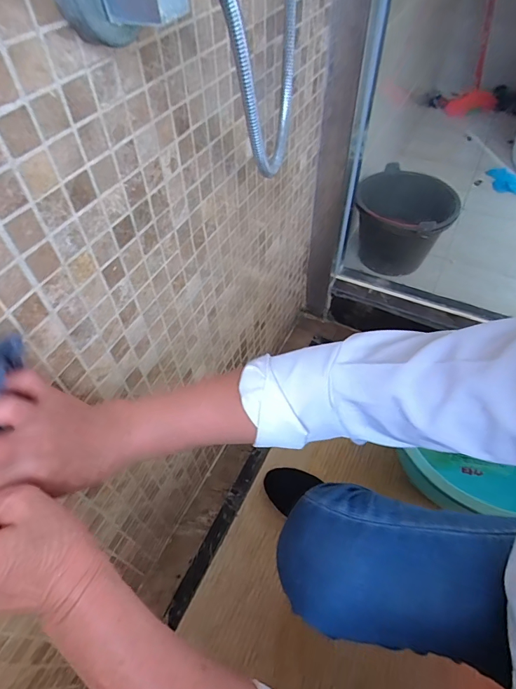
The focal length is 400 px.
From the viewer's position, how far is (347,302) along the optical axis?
104.1cm

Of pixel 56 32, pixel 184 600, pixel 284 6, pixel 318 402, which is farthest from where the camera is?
pixel 184 600

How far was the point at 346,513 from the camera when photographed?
1.150 feet

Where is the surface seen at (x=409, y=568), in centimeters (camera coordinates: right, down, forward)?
(12.0, 17.8, 32.1)

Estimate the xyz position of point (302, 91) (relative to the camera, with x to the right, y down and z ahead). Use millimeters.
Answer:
(69, -389, 622)

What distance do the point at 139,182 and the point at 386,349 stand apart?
0.873 feet

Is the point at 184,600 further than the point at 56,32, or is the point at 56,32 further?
the point at 184,600

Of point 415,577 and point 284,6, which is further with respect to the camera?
point 284,6

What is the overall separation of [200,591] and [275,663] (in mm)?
159

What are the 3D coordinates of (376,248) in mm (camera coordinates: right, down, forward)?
(343, -278, 1172)

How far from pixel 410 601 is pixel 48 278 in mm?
381

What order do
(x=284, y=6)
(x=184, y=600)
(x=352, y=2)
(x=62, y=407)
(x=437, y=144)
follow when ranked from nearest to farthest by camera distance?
(x=62, y=407)
(x=284, y=6)
(x=352, y=2)
(x=184, y=600)
(x=437, y=144)

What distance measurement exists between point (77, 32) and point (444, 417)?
1.167ft

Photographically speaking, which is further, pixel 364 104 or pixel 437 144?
pixel 437 144

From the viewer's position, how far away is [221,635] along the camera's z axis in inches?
25.76

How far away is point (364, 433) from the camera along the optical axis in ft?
1.198

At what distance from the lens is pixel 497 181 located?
4.851 feet

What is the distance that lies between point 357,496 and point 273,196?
480 mm

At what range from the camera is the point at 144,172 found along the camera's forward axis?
1.216ft

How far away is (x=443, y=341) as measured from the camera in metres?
0.293

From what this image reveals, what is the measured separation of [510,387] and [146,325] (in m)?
0.356

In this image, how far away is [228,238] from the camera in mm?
573

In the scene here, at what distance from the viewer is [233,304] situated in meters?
0.670
